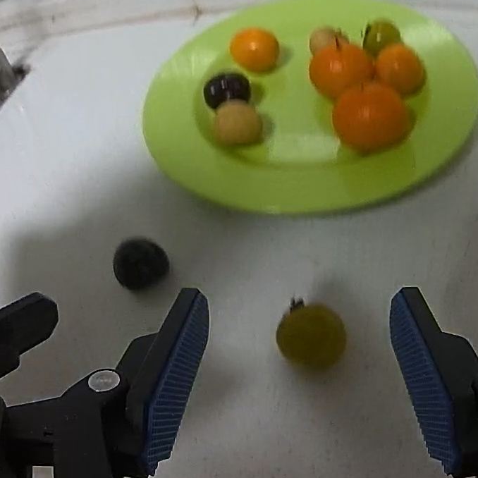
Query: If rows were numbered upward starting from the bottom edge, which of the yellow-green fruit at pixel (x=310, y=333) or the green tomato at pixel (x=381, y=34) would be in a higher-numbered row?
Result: the green tomato
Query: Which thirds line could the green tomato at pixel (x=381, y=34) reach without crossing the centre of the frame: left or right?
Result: right
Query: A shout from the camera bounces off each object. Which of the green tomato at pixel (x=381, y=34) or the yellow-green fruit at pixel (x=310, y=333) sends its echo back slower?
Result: the green tomato
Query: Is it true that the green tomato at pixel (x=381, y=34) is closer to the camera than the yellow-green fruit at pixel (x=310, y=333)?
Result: no
